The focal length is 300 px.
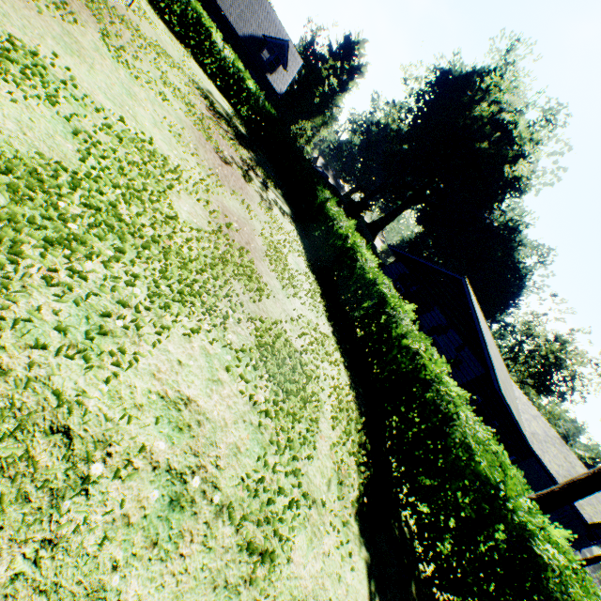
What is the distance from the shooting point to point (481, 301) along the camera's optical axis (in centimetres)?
5162

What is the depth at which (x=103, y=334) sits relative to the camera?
3.04 metres

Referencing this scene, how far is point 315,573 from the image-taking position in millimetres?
4430

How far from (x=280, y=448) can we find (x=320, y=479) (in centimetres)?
158

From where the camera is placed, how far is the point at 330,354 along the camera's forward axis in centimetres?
841

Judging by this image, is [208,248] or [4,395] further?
[208,248]

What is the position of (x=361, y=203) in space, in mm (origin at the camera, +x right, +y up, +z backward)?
(6422, 10305, -31859)

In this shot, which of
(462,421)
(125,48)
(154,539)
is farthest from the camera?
(125,48)

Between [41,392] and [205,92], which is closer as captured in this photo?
[41,392]

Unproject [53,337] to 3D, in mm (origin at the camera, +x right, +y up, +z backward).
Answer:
(-2187, -329, -2666)

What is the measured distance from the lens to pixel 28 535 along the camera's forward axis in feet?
7.13

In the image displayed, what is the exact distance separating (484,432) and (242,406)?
759 centimetres

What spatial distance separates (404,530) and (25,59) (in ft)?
41.9

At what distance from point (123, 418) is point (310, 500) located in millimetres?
3419

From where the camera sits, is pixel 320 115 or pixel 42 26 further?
pixel 320 115

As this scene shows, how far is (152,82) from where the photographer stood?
9938mm

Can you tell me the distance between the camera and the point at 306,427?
5340 millimetres

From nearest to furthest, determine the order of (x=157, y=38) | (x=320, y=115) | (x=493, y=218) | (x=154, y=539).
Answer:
(x=154, y=539) → (x=157, y=38) → (x=493, y=218) → (x=320, y=115)

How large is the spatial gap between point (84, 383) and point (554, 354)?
76073 millimetres

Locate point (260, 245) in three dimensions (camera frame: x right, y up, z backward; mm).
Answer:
(-1190, 1638, -8961)

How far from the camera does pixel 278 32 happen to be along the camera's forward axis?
3184 cm

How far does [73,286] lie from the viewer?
3.09 meters

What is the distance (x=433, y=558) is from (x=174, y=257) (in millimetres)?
8124
